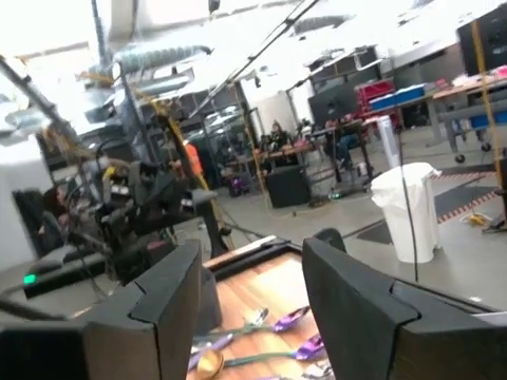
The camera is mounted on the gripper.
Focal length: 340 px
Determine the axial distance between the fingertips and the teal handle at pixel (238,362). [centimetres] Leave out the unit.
26.2
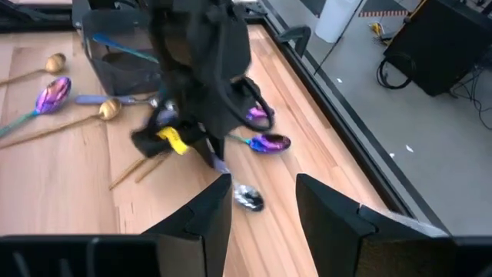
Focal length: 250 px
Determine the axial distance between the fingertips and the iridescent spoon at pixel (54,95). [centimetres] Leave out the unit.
28.3
